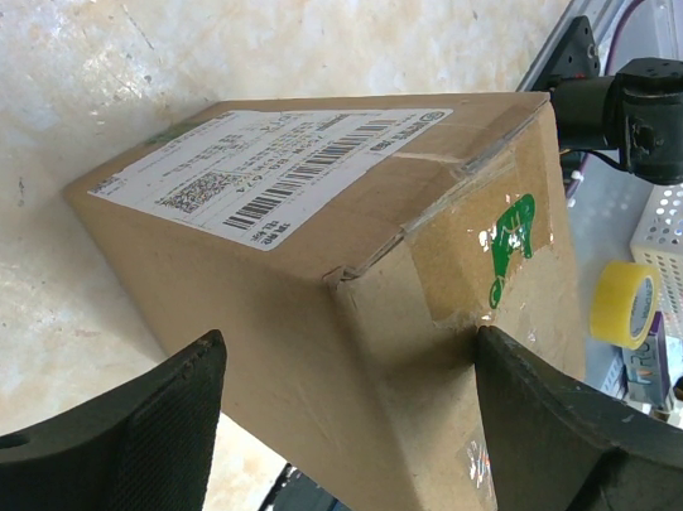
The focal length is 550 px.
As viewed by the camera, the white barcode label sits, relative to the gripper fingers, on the left.
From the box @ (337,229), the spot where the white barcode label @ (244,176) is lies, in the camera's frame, 3.1cm left, 2.1cm up and 4.8cm forward.
